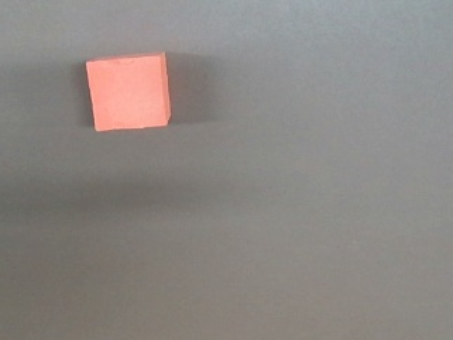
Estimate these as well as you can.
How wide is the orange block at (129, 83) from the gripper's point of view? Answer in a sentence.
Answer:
To fit around the orange block at (129, 83), the fingers should spread 6.6 cm.
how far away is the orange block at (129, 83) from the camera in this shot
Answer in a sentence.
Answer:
The scene depth at the orange block at (129, 83) is 45.9 cm.
